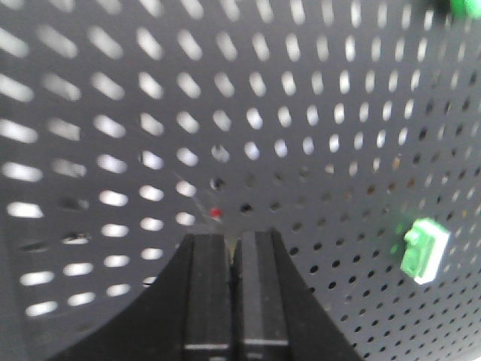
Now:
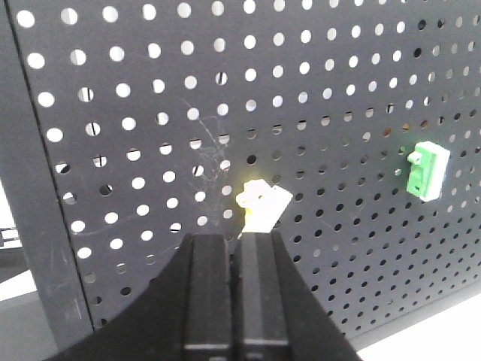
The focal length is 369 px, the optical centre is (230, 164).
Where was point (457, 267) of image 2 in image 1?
[443, 341]
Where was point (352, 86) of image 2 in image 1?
[355, 164]
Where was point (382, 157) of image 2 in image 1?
[379, 234]
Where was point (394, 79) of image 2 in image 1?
[398, 158]
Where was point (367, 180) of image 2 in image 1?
[362, 257]
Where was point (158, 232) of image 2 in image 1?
hidden
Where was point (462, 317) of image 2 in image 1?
out of view
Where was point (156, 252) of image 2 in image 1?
hidden
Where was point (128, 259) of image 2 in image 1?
hidden
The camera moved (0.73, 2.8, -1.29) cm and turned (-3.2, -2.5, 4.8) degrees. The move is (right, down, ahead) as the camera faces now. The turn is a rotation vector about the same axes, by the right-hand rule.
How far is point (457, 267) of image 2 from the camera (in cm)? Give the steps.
In image 1: (443, 341)
Lens distortion: small
Without the rotation = (443, 341) rotated by (3.2, 2.5, -4.8) degrees = (473, 302)
Disparity in y = 302 - 267 = 35 px
Pixels from centre = 302 - 164 = 138 px
Depth = (focal length * move down - pixels from centre * move ahead) / disparity = (369 * 2.8 - 138 * (-1.29)) / 35 = (1033.2 - (-178.02)) / 35 = 1211.22 / 35 = 34.6 cm
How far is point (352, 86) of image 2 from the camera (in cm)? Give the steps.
In image 1: (355, 164)
Lens distortion: small
Without the rotation = (355, 164) rotated by (3.2, 2.5, -4.8) degrees = (372, 132)
Disparity in y = 132 - 86 = 46 px
Pixels from centre = 132 - 164 = -32 px
Depth = (focal length * move down - pixels from centre * move ahead) / disparity = (369 * 2.8 - (-32) * (-1.29)) / 46 = (1033.2 - 41.28) / 46 = 991.92 / 46 = 21.6 cm
